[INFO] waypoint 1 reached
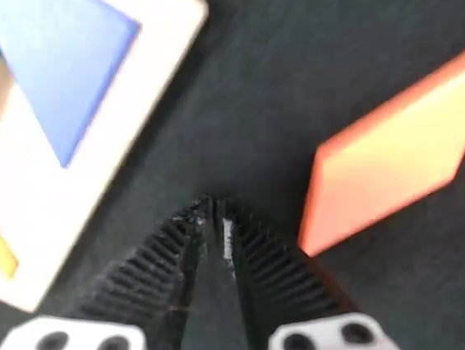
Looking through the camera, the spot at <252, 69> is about 0.09 m away.
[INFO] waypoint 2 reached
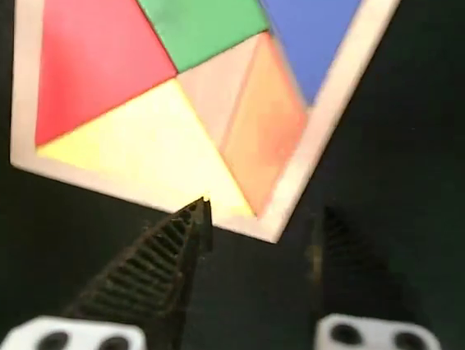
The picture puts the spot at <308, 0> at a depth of 0.13 m.
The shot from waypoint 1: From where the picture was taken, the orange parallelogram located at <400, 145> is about 0.10 m away.
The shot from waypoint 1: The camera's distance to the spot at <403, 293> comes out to 0.13 m.
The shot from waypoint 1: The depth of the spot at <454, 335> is 0.14 m.
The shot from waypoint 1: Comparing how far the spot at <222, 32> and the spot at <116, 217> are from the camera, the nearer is the spot at <222, 32>.
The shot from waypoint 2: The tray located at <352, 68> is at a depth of 0.14 m.
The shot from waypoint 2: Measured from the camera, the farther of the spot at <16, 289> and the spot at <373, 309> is the spot at <16, 289>.
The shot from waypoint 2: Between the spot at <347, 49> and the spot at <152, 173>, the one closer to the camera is the spot at <347, 49>.
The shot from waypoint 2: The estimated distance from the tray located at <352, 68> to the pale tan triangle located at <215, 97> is 0.05 m.
